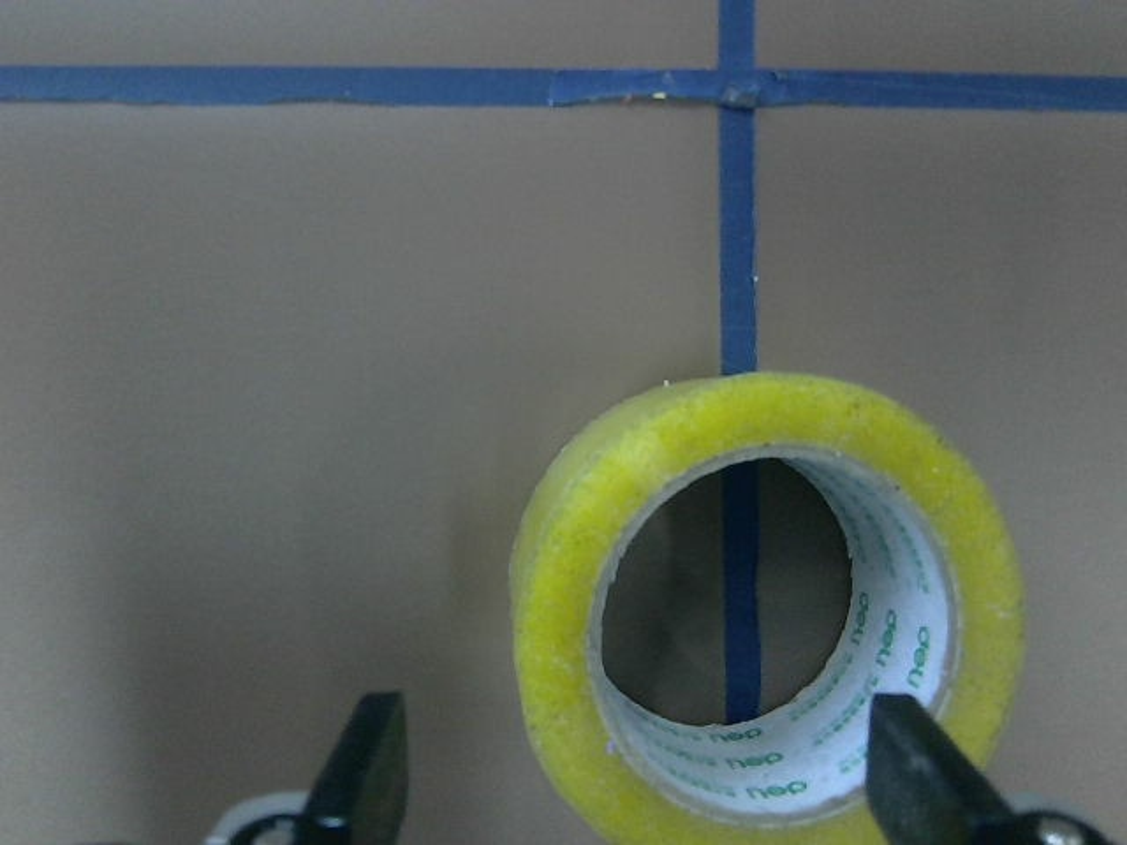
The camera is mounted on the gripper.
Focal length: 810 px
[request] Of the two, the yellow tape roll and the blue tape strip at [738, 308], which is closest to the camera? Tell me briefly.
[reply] It looks like the yellow tape roll is nearer.
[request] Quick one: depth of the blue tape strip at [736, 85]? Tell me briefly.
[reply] Estimated at 21.2 cm.
